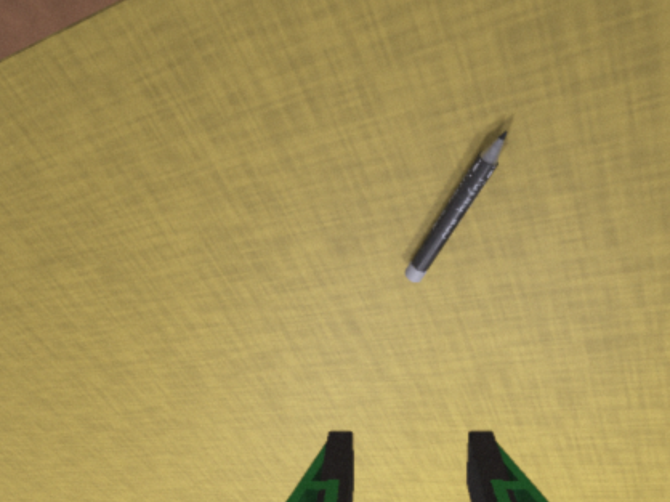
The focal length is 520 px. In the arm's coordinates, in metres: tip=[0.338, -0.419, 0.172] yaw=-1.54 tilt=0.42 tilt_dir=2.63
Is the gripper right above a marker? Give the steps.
Marker: pixel (456, 209)
Going straight down, the gripper lands at: (480, 107)
Offset right in the image ≈ -0.009 m
Offset up in the image ≈ -0.071 m
Image right, in the arm's axes = (cos(yaw), sin(yaw)) = (cos(-1.54), sin(-1.54)) = (0.031, -1.000)
Image up, in the arm's axes = (-sin(yaw), cos(yaw)) = (1.000, 0.031)
Move = offset right * image right + offset up * image up = -0.009 * (0.031, -1.000) + (-0.071) * (1.000, 0.031) = (-0.071, 0.007) m
Goal = tip + move = (0.338, -0.419) + (-0.071, 0.007) = (0.267, -0.412) m
Distance to move = sqrt((-0.071)^2 + 0.007^2) = 0.071 m
Lined up (within 0.02 m)? 0.071 >= 0.02, so no
